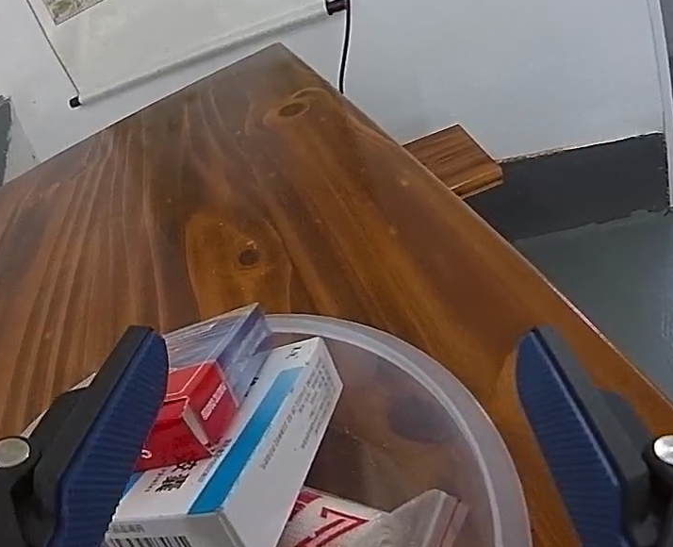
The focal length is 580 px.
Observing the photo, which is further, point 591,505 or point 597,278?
point 597,278

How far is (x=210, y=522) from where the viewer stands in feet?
0.41

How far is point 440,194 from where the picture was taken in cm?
32.5

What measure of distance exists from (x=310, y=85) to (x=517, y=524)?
0.49m

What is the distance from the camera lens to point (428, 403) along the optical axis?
0.605ft

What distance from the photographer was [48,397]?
1.013 feet

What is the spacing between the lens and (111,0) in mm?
1172

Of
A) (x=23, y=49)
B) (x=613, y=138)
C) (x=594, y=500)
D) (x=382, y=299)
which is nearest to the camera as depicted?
(x=594, y=500)

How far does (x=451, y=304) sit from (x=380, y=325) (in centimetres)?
3.3

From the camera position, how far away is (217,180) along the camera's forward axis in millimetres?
453

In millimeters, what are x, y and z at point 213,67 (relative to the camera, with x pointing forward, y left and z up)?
(1237, 282, 461)

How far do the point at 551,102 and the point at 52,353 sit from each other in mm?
1091

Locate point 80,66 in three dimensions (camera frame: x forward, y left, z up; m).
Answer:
(1.305, 0.657, 0.506)

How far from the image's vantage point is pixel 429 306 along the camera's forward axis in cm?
26.0

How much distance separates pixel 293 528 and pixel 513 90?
1.14 m

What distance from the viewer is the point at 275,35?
3.791 ft

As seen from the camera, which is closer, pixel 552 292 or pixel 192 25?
pixel 552 292

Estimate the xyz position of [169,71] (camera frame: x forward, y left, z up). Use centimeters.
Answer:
(126.6, 39.8, 46.6)

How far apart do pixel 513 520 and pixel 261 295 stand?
20.2 cm

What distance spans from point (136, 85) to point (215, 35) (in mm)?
266

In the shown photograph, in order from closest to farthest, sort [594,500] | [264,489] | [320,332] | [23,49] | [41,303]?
1. [594,500]
2. [264,489]
3. [320,332]
4. [41,303]
5. [23,49]

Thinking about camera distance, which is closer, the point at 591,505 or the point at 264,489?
the point at 591,505

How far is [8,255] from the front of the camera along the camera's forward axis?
0.51m
